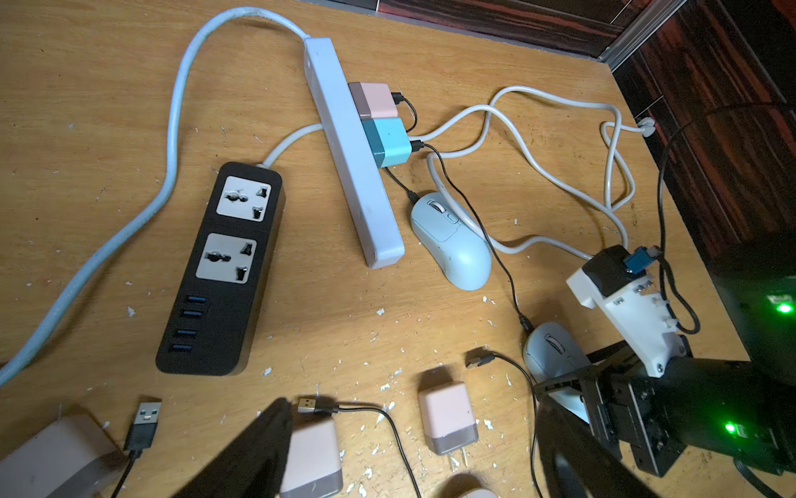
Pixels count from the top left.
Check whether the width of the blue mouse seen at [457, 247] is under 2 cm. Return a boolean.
false
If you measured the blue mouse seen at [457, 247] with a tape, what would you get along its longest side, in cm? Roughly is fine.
~11 cm
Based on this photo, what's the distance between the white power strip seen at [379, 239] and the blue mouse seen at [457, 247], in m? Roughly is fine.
~0.08 m
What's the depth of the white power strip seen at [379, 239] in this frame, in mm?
~239 mm
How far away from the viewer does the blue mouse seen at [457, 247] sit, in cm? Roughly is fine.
~28 cm
